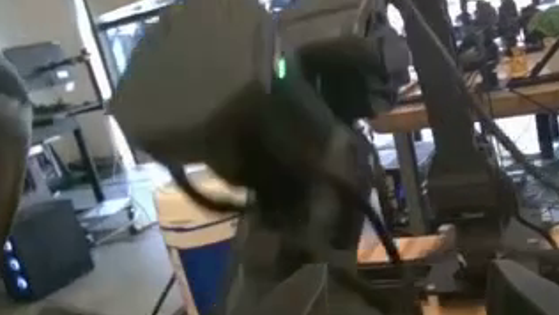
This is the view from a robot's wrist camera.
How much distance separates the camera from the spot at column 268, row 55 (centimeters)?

19.9 cm

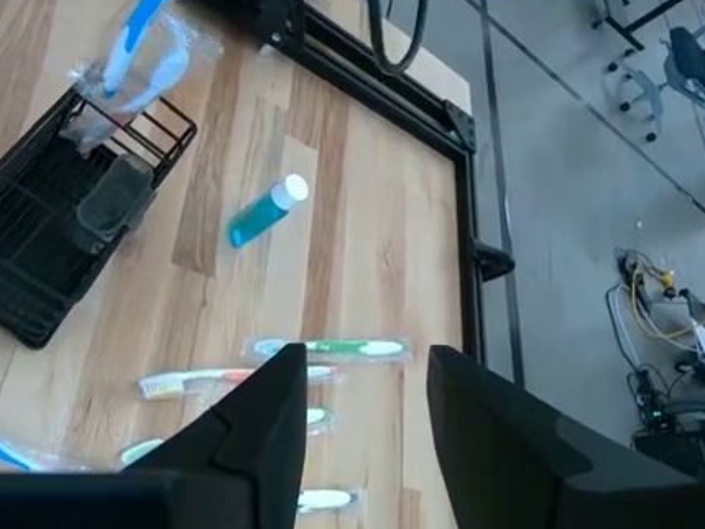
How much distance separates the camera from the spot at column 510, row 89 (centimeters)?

312.1 cm

